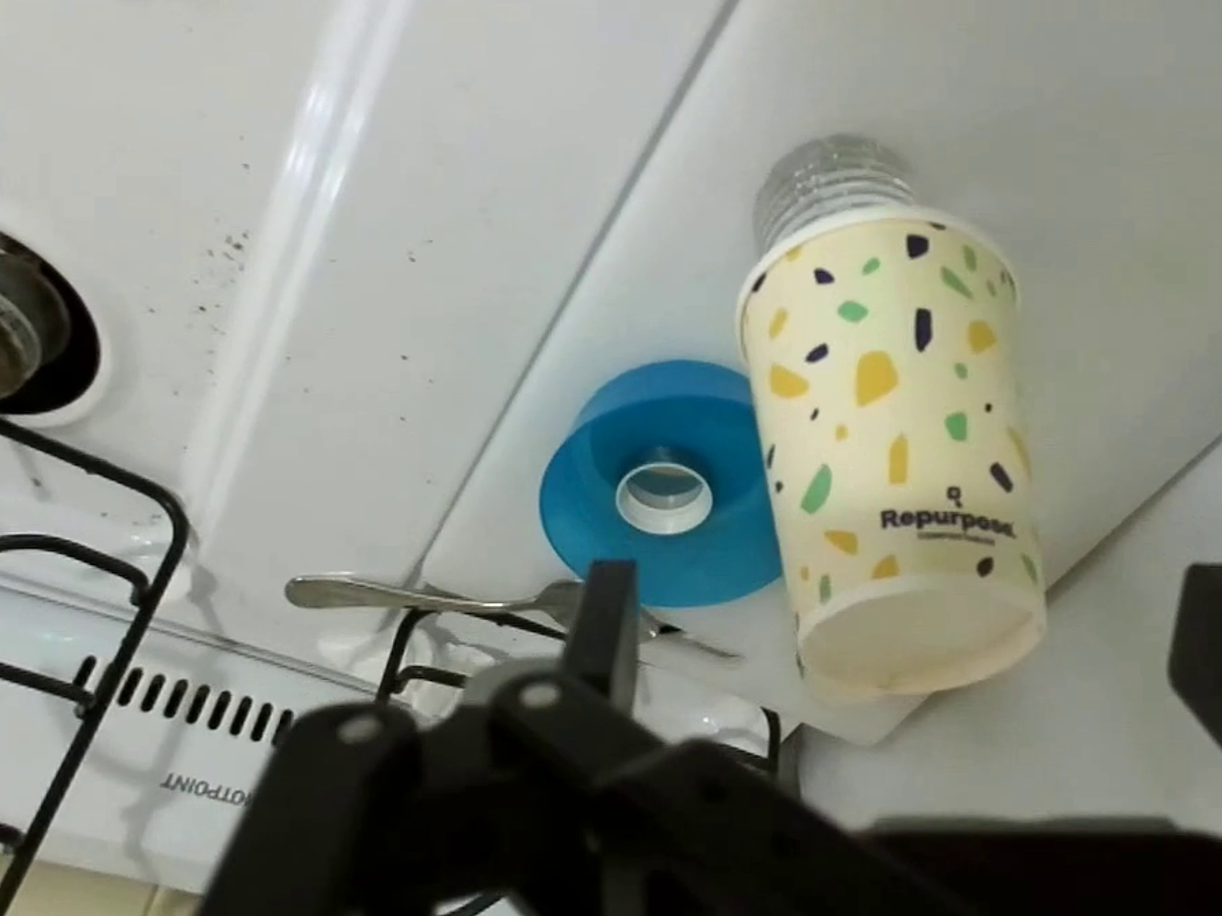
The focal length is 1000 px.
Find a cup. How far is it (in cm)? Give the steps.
Location: (878, 295)
Opposite edges: (858, 208), (947, 687)
Size in pixels = √((947 − 858)² + (687 − 208)²) = 487 px
Physical size ≈ 13.3 cm
Distance = focal length × physical size ÷ size in pixels = 1000 × 13.3 ÷ 487 = 27.3 cm
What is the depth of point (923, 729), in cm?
62.0
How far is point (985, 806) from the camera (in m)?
0.554
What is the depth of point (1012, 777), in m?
0.541
